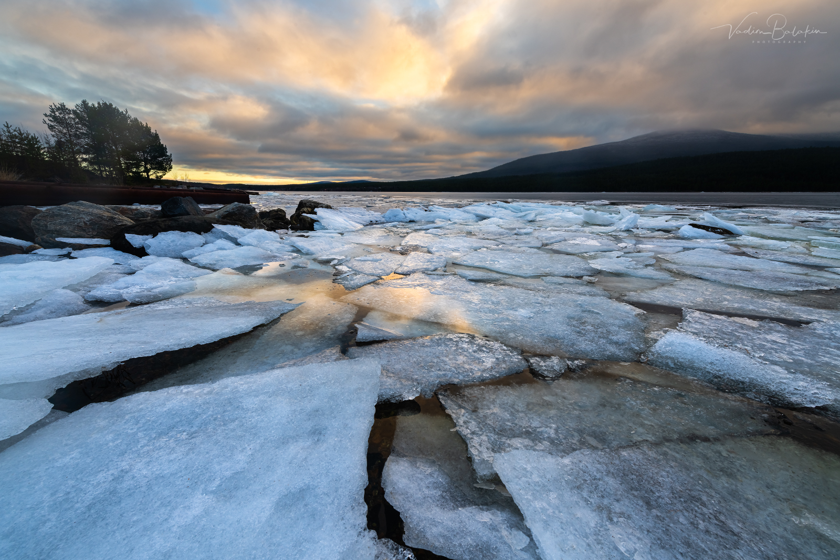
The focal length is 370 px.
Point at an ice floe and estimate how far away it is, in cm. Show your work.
Pixel: (438, 363)
Endpoints: (350, 357), (522, 358)
Size in the image = √((522 - 350)² + (358 - 357)²) = 172 px
Physical size ≈ 103.9 cm
Depth = focal length × physical size / size in the image = 370 × 103.9 / 172 = 223.5 cm
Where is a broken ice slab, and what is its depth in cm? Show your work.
Pixel: (594, 413)
Endpoints: (453, 418), (770, 408)
Size in the image = √((770 - 453)² + (418 - 408)²) = 317 px
Physical size ≈ 164.3 cm
Depth = focal length × physical size / size in the image = 370 × 164.3 / 317 = 191.8 cm
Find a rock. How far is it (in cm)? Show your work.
Pixel: (160, 228)
Endpoints: (111, 242), (234, 224)
Size in the image = √((234 - 111)² + (242 - 224)²) = 124 px
Physical size ≈ 160.5 cm
Depth = focal length × physical size / size in the image = 370 × 160.5 / 124 = 478.9 cm
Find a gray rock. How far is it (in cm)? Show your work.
Pixel: (76, 223)
Endpoints: (32, 228), (133, 222)
Size in the image = √((133 - 32)² + (228 - 222)²) = 101 px
Physical size ≈ 125.9 cm
Depth = focal length × physical size / size in the image = 370 × 125.9 / 101 = 461.2 cm
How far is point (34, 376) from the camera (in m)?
1.941
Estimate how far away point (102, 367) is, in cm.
204.8
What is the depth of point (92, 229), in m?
4.641
